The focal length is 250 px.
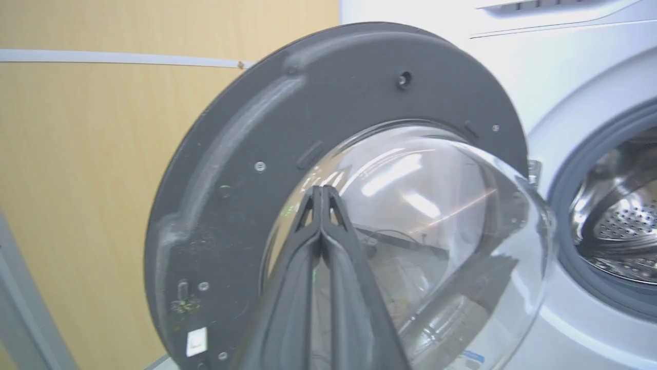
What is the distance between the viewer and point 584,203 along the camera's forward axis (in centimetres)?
36.2

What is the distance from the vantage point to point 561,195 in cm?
36.7

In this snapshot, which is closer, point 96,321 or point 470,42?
point 470,42

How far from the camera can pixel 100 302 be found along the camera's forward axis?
1.498 ft

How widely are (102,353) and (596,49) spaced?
0.98 meters

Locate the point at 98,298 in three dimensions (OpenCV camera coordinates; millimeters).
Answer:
(-426, 225, 452)

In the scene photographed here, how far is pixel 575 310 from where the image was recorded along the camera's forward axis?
39.5cm

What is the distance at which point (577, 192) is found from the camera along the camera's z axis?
362 mm

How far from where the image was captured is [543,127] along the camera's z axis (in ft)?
1.17

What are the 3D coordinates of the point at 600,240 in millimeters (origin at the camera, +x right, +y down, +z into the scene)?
(436, 96, 366)

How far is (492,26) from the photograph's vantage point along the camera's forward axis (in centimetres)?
34.6

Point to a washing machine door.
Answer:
(242,153)

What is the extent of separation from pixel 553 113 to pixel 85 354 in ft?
3.00

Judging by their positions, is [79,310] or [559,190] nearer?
[559,190]

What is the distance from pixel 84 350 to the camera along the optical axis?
452 mm

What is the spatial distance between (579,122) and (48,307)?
2.880 feet

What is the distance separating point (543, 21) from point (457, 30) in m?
0.11
